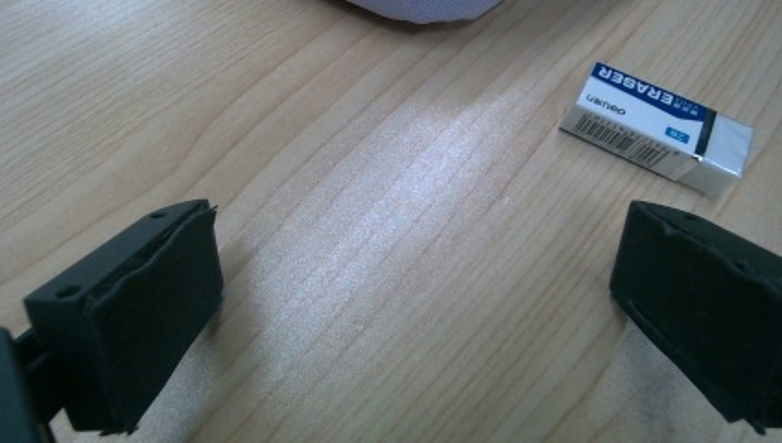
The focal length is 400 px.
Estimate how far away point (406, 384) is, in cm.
8.7
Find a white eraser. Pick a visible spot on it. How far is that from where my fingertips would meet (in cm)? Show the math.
Where the fingertips would meet: at (426, 228), depth ≈ 11.2 cm
White eraser: at (657, 124), depth ≈ 10.1 cm
Ahead = object depth - fingertip depth = 10.1 - 11.2 = -1.1 cm
Right of the fingertips ≈ 5.8 cm
Down from the fingertips ≈ -2.7 cm
Distance = √(ahead² + right² + down²) = √((-1.1)² + 5.8² + (-2.7)²) = 6.5 cm
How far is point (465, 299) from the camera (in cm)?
9.5
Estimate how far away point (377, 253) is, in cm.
9.9
